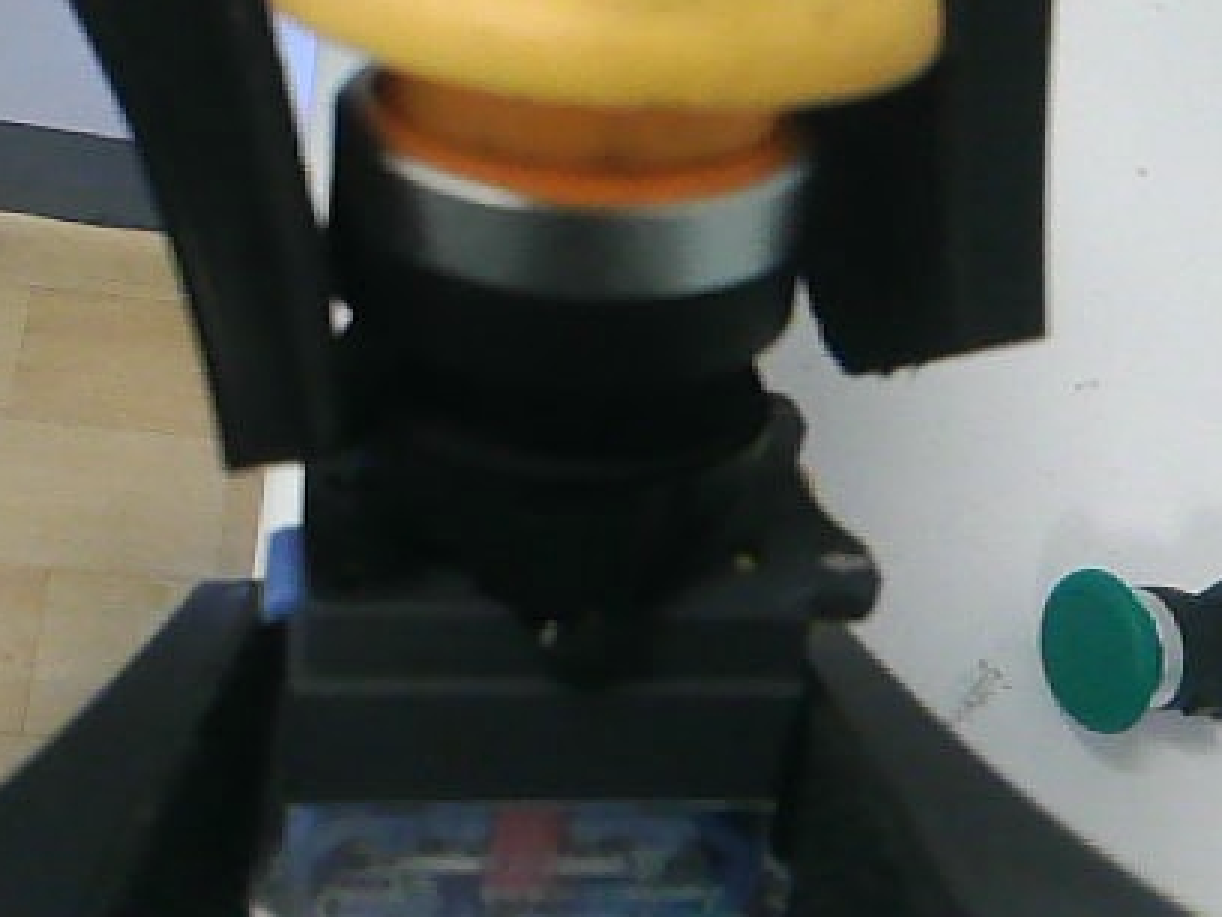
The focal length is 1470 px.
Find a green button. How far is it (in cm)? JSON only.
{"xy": [1097, 627], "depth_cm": 35.6}
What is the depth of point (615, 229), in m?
0.081
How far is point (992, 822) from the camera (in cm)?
8.1
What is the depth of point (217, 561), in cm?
112.8
